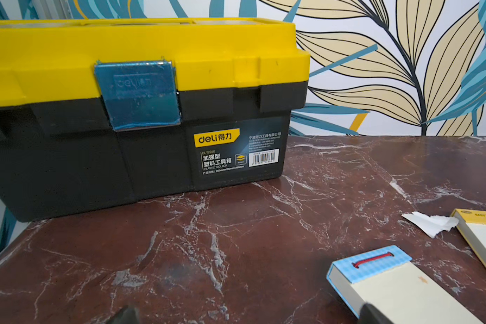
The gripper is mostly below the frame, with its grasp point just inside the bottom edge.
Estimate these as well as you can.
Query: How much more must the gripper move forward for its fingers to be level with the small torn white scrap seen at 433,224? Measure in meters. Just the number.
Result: 0.161
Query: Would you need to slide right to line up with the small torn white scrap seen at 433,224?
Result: yes
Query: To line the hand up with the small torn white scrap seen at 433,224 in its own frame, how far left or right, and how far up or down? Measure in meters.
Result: right by 0.218 and down by 0.079
